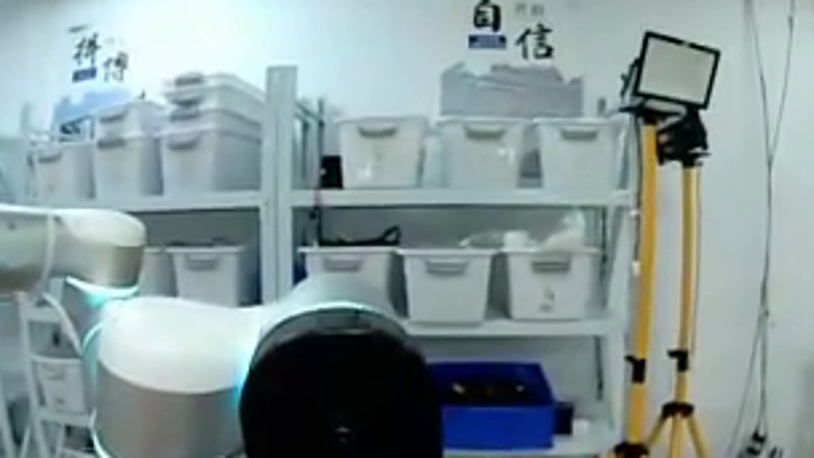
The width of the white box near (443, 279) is 0.25 metres.
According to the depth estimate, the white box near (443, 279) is 1.71 metres from the camera.
